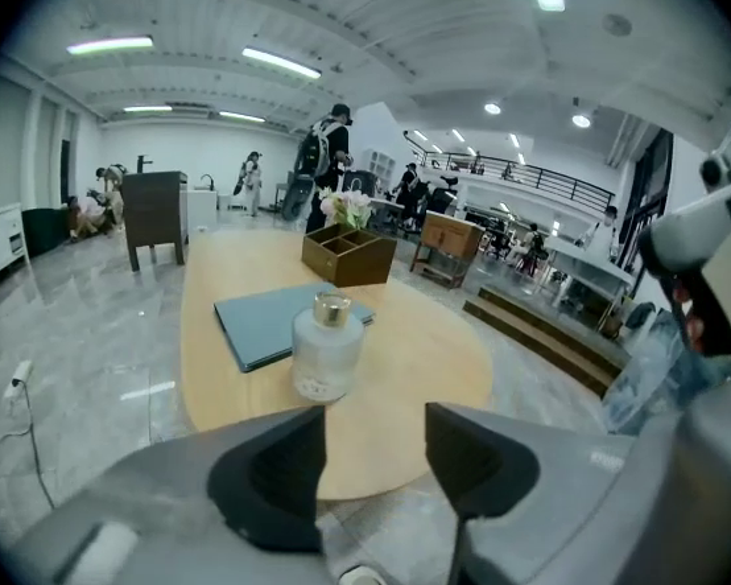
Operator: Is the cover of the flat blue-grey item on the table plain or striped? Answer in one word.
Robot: Plain
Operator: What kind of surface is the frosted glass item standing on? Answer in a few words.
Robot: A light wooden table
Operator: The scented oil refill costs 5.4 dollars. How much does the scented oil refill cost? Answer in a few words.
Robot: 5.4 dollars
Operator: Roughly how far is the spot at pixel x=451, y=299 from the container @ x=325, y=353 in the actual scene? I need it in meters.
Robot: 1.97 meters.
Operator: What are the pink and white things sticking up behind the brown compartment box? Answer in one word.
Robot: Flowers
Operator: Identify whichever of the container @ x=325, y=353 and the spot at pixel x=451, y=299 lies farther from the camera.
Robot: The spot at pixel x=451, y=299.
